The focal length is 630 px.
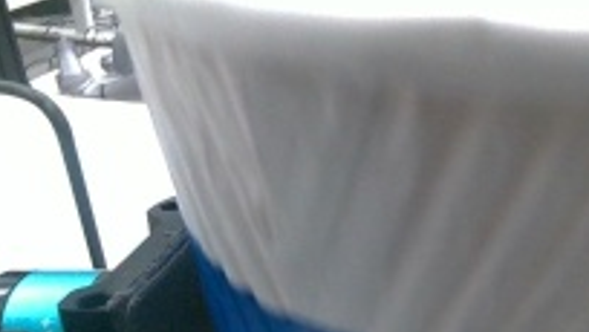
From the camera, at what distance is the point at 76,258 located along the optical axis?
404mm

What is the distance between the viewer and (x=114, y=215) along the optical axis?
0.446m

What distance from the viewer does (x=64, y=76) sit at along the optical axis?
2.227 m

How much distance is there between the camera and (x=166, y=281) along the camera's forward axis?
8.1cm

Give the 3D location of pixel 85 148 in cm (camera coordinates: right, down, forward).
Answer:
(-16.1, -1.2, 53.6)

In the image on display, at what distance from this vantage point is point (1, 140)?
551mm

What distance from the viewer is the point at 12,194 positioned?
1.556 feet

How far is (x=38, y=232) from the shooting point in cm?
43.3

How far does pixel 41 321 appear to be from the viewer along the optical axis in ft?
0.276

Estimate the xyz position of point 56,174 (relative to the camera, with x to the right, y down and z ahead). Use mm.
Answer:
(-171, 8, 501)

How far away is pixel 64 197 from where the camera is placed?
1.545ft
